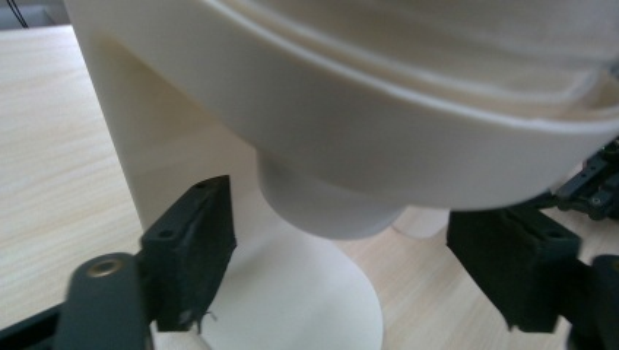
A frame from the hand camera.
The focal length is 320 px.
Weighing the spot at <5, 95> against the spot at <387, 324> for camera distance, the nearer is the spot at <387, 324>.
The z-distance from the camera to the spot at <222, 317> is 18.4 centimetres.
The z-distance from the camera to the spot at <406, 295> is 22.5 centimetres.
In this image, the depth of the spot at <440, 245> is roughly 26.1 centimetres.
